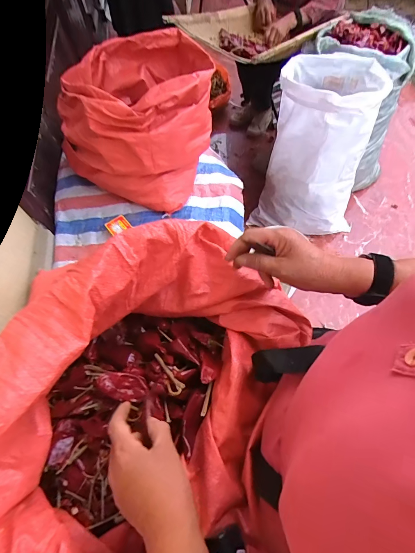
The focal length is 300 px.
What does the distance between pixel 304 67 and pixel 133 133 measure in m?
0.709

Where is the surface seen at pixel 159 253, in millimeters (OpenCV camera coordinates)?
(-66, -31, 414)

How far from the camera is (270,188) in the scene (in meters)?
1.288

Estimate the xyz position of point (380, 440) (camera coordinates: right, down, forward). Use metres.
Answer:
(0.096, 0.091, 0.168)

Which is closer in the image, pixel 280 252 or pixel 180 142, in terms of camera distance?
pixel 280 252

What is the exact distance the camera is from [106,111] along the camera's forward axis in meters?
0.762

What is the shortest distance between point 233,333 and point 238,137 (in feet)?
5.614

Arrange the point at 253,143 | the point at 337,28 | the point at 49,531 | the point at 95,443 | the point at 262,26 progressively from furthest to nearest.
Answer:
1. the point at 253,143
2. the point at 262,26
3. the point at 337,28
4. the point at 95,443
5. the point at 49,531

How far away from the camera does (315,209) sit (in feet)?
4.025

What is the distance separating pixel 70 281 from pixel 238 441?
0.286 m

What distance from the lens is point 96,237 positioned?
92.9 centimetres

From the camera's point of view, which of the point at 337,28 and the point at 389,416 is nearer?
the point at 389,416

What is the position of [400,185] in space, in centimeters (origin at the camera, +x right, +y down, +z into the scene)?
(101.1, -47.7, 158.2)

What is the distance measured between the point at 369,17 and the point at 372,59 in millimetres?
324

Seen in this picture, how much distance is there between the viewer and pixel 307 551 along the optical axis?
174 millimetres

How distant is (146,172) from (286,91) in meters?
0.568

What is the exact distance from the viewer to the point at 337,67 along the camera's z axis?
102.8 centimetres

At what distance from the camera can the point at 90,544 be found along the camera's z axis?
0.360 meters

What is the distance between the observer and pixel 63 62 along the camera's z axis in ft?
4.676

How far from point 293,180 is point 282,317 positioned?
2.791 feet

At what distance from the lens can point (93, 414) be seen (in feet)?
1.427

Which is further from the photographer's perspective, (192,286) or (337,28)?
(337,28)

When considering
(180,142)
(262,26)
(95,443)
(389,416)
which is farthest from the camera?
(262,26)
